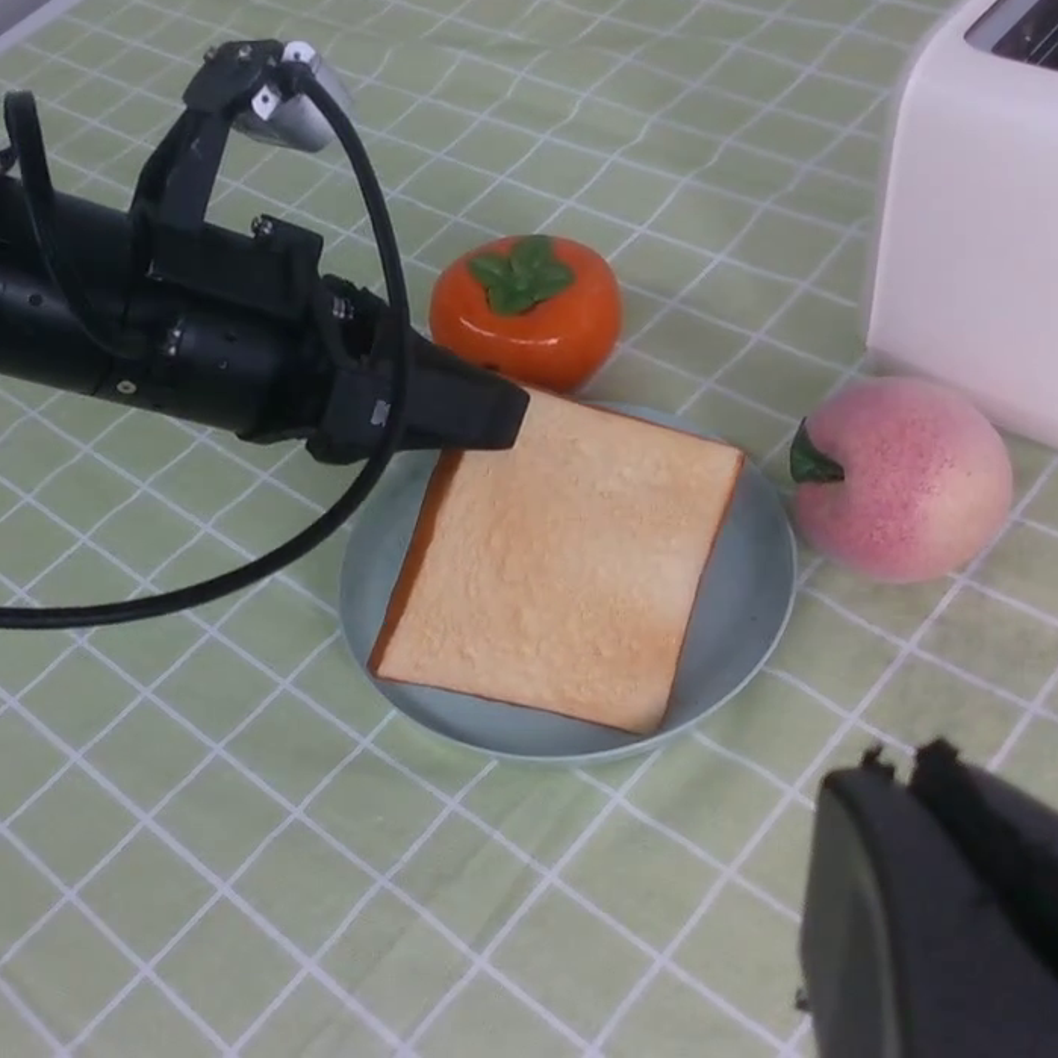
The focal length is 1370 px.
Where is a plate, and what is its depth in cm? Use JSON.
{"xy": [742, 606], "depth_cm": 54.7}
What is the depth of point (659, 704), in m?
0.507
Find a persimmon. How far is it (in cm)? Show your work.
Position in the image: (527, 306)
Edge pixels: (446, 268), (616, 340)
Apparent size = √((616 - 446)² + (340 - 268)²) = 185 px
Actual size ≈ 8.6 cm
Depth = focal length · actual size / apparent size = 1370 · 8.6 / 185 = 63.7 cm
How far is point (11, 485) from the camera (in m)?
0.709
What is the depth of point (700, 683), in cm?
52.9
